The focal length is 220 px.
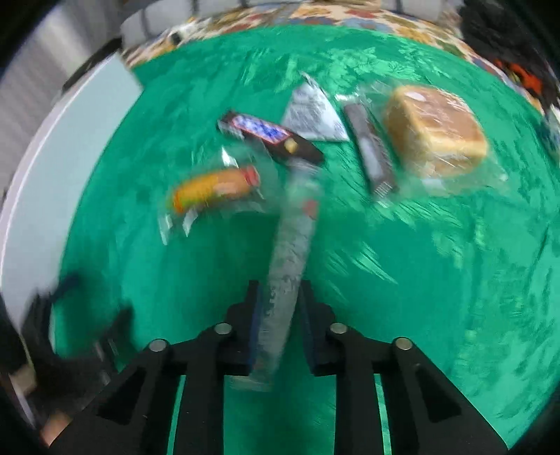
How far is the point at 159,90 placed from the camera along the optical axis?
216 millimetres

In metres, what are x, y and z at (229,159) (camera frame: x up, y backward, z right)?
(0.052, -0.147, -0.035)

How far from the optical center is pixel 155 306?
4.75 inches

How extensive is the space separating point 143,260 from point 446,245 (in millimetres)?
204

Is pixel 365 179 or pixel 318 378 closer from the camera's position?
pixel 318 378

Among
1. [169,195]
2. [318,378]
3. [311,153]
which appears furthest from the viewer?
[169,195]

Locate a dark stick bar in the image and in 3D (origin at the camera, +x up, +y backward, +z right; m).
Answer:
(369, 151), at (0.050, -0.119, 0.057)

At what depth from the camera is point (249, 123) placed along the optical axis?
0.441ft

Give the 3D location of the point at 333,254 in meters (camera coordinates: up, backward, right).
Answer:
(-0.013, -0.115, 0.031)

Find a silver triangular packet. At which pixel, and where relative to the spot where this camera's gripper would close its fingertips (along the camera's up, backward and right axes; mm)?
[313, 112], offset (111, 9, 22)

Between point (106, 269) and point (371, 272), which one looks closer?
point (371, 272)

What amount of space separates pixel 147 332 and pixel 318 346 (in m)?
0.116

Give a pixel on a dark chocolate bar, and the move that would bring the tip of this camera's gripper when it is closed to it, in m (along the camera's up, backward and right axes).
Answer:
(270, 137), offset (0.096, 0.003, -0.006)

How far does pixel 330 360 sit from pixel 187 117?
22.0 cm

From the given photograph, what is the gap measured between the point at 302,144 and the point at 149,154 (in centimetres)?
14.5

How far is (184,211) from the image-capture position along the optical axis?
135 millimetres

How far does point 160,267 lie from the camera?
0.129 meters

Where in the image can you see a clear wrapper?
[214, 189]

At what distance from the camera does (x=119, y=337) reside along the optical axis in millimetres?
115

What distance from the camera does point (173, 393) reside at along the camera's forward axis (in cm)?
5.3

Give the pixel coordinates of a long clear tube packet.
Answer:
(292, 242)

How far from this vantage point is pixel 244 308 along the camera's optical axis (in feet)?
0.296
